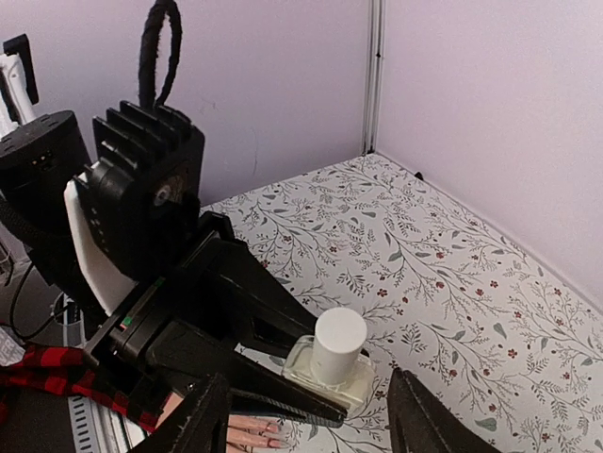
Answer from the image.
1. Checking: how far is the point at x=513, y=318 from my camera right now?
17.2 inches
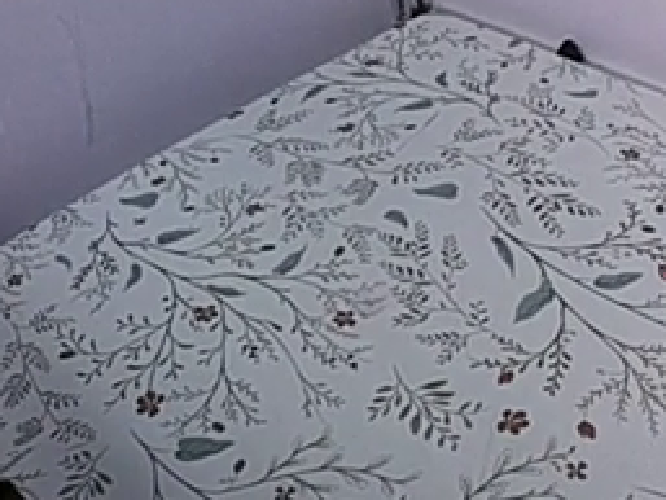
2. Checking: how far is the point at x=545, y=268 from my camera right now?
21.1 inches
